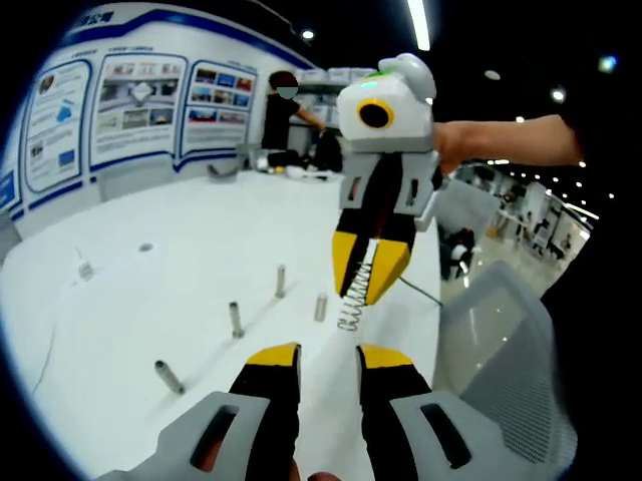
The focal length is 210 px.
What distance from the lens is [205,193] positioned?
2.464ft

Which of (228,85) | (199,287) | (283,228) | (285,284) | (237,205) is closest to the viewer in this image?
(199,287)

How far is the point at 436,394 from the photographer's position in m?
0.052

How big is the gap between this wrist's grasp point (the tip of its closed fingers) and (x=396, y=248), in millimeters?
75

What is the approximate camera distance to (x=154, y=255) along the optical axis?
34.8 cm

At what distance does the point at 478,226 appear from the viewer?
1.020m

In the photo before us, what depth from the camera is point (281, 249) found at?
1.561 ft

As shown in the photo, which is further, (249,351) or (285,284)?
(285,284)

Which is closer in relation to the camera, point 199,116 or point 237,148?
point 199,116

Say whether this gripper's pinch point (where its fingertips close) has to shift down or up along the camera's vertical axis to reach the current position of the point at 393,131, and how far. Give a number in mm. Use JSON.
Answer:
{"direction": "up", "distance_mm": 145}

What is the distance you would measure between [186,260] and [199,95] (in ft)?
7.253

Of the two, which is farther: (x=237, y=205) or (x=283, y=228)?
(x=237, y=205)

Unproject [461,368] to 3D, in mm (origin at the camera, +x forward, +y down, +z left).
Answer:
(249, 199, -222)

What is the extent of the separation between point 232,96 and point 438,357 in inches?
110.39

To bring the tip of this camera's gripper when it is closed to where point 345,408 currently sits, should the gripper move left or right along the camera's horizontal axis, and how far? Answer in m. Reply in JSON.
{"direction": "right", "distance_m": 0.020}

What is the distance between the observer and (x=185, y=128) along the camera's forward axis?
159.1cm

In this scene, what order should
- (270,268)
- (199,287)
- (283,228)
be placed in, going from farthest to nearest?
1. (283,228)
2. (270,268)
3. (199,287)

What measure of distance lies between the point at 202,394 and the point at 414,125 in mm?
323

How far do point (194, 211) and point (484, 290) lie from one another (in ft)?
2.534

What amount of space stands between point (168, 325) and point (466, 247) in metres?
1.189

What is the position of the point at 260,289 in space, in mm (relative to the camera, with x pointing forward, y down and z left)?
(345, 74, 109)

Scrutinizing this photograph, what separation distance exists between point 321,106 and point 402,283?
101.19 inches

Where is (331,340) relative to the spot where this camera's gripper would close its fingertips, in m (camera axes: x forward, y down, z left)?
(0.161, 0.074, -0.006)

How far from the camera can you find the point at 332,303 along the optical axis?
1.141ft

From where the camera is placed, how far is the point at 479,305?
300 millimetres

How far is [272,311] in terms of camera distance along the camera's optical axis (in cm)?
30.7

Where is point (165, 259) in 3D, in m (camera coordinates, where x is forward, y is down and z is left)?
(0.348, 0.028, 0.327)
